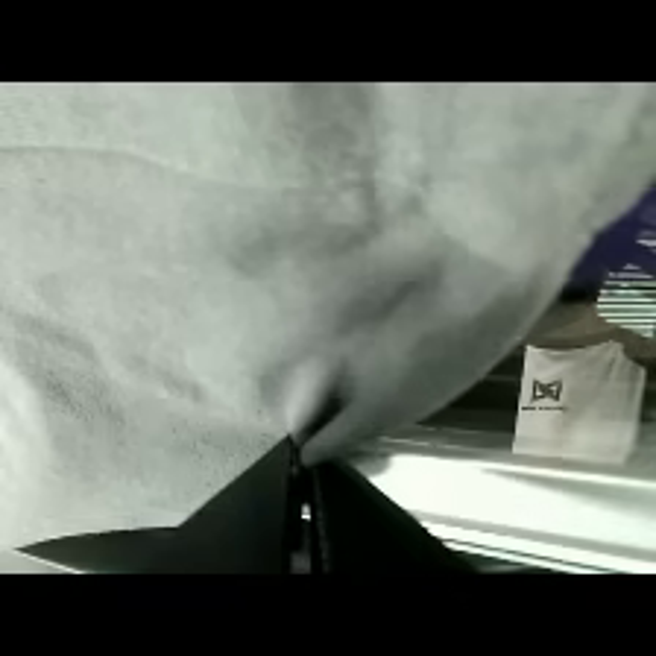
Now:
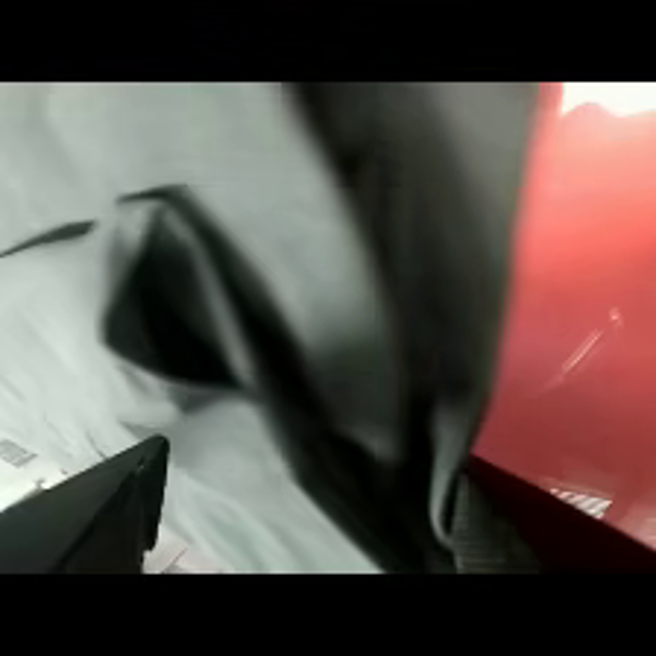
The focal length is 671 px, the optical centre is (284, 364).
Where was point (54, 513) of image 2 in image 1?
on the gripper
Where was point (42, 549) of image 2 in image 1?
on the gripper
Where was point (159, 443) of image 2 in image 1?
on the gripper
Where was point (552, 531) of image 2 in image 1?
on the gripper
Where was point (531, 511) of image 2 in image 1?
on the gripper
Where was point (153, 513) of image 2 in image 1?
on the gripper
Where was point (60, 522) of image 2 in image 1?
on the gripper
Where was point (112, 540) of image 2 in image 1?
on the gripper
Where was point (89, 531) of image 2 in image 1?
on the gripper
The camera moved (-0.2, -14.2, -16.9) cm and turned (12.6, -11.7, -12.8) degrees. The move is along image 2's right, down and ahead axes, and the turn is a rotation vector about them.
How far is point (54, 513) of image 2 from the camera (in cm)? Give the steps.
Same point in image 1: it moves with the camera, so can't triangulate
Estimated depth: about 11.7 cm
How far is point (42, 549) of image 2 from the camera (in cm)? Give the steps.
Same point in image 1: it moves with the camera, so can't triangulate
Estimated depth: about 10.5 cm
